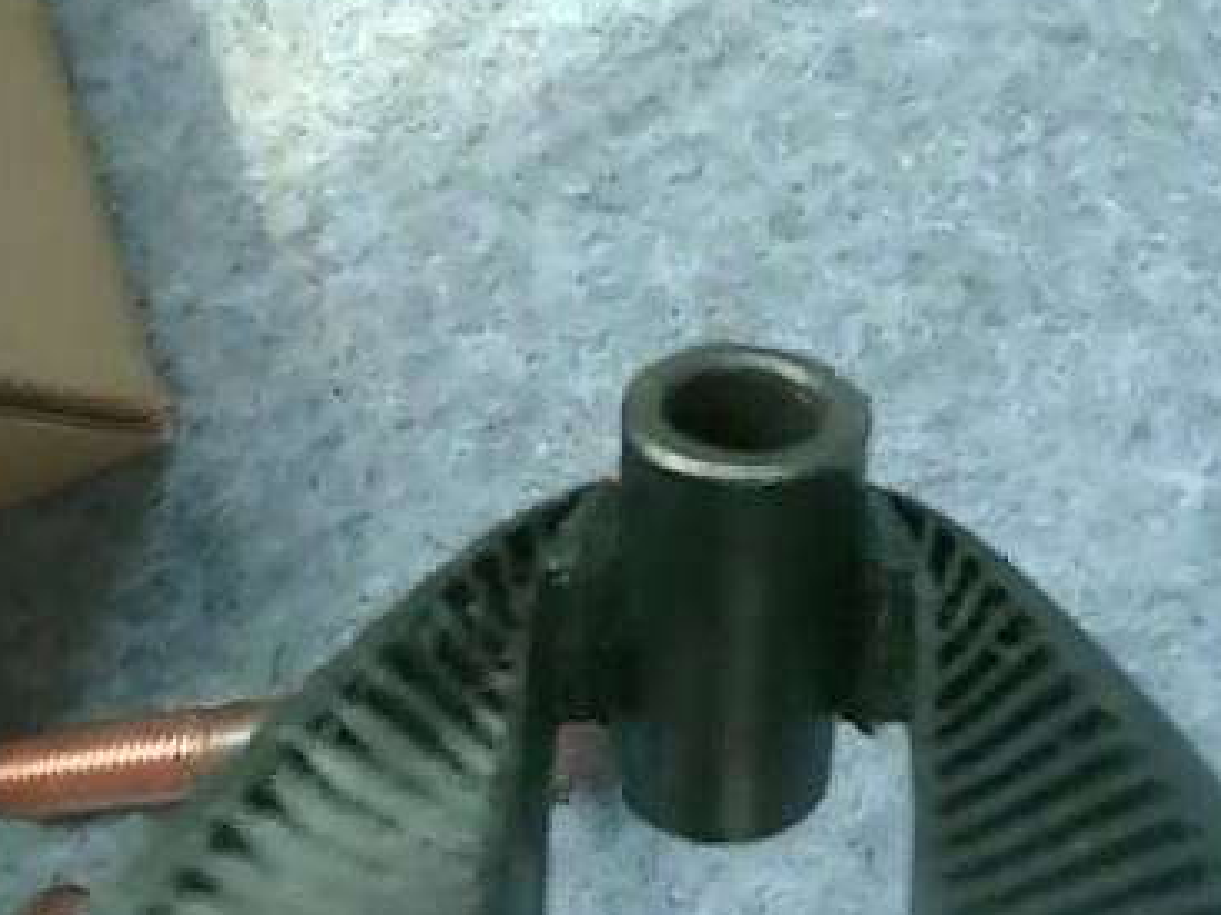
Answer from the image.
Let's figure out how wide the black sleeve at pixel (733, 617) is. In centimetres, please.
1.9 cm
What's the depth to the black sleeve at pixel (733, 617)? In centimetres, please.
11.1 cm
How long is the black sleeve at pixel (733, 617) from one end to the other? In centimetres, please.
3.9 cm
